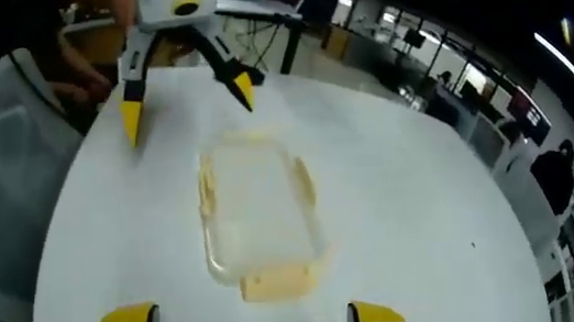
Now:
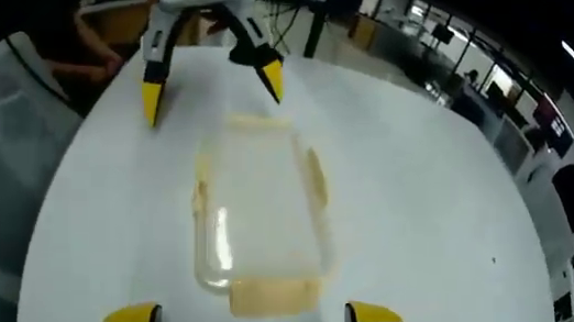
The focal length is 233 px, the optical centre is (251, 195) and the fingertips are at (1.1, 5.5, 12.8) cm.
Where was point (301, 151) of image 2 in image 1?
[290, 160]
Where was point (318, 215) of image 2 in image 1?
[309, 215]
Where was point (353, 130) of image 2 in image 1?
[333, 139]
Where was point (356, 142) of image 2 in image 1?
[337, 150]
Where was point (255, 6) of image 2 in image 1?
[228, 25]
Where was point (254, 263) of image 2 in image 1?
[258, 256]
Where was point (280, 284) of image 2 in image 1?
[283, 273]
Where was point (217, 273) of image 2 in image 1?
[228, 265]
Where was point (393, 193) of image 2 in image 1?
[373, 193]
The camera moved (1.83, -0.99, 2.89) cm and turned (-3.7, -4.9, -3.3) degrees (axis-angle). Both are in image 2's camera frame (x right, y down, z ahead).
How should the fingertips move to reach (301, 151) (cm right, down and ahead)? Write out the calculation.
In image 1: (290, 160)
Lens distortion: too large to triangulate
Depth by eye ≈ 24.9 cm
Right of the camera ≈ 5.5 cm
Down from the camera ≈ -4.9 cm
Offset = (right, down, depth) - fingertips = (5.5, -4.9, 24.9) - (1.1, 5.5, 12.8) = (4.4, -10.4, 12.1) cm
Is that point where the fingertips would close? no
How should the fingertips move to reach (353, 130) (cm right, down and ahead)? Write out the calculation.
In image 1: (333, 139)
Lens distortion: too large to triangulate
Depth by eye ≈ 29.8 cm
Right of the camera ≈ 14.4 cm
Down from the camera ≈ -9.3 cm
Offset = (right, down, depth) - fingertips = (14.4, -9.3, 29.8) - (1.1, 5.5, 12.8) = (13.3, -14.8, 17.0) cm
Is that point where the fingertips would close? no
